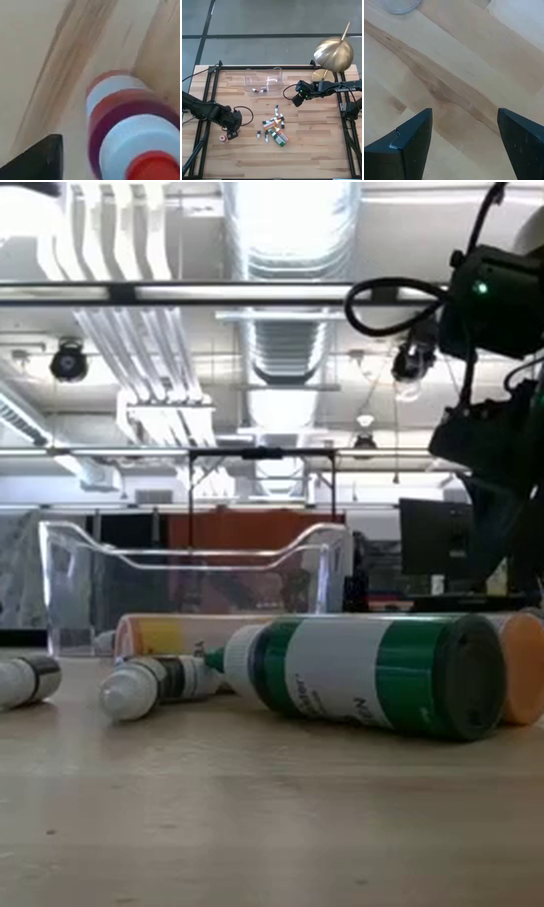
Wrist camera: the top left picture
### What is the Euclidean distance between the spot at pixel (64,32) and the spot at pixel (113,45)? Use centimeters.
I'd say 2.7 cm.

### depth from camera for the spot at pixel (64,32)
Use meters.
That's 0.193 m.

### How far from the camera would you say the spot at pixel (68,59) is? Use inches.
It's about 7.7 in away.

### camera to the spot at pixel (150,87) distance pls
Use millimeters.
Depth: 195 mm.

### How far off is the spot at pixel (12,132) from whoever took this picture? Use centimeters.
It's 20.6 cm away.

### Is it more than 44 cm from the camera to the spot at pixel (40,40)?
No

